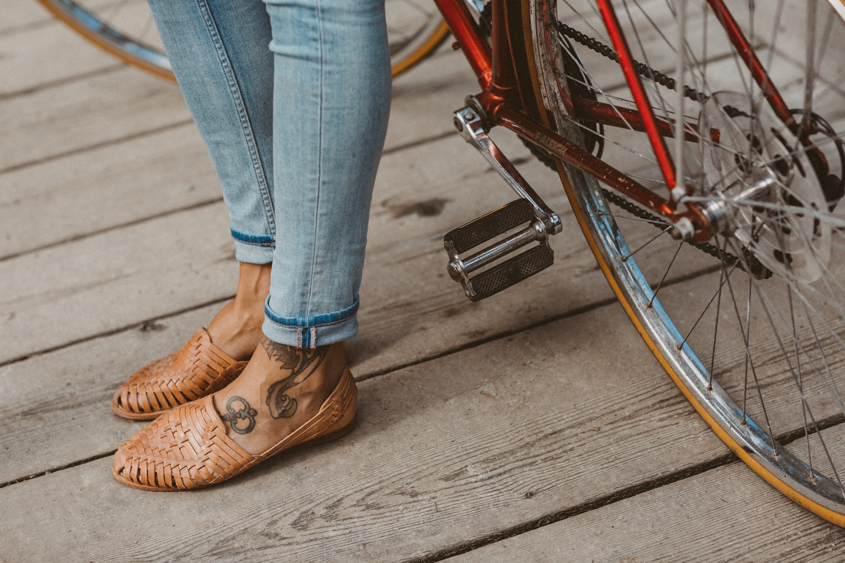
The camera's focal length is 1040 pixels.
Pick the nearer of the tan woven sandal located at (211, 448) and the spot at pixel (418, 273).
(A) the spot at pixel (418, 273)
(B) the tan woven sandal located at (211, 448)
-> (B)
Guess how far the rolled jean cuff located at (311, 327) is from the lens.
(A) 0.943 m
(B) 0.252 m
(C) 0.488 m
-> (A)
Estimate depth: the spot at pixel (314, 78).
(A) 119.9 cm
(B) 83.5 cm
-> (B)
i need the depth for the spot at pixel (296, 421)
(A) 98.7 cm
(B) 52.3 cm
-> (A)
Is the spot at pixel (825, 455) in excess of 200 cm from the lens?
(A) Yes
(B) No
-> (B)
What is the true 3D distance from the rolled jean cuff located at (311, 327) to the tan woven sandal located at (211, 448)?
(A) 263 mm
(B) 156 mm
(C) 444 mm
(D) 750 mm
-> (B)
